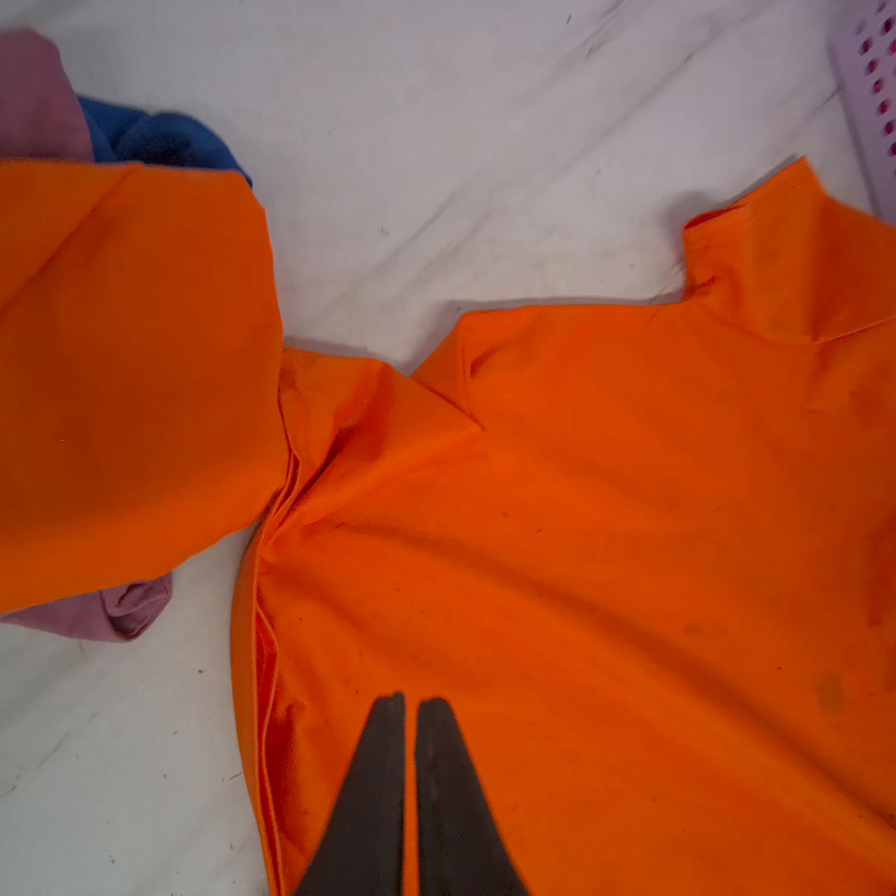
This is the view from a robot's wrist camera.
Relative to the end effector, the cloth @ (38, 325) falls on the left.
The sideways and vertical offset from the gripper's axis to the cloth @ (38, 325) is 14 cm left and 4 cm up.
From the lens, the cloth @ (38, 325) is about 19 cm away.
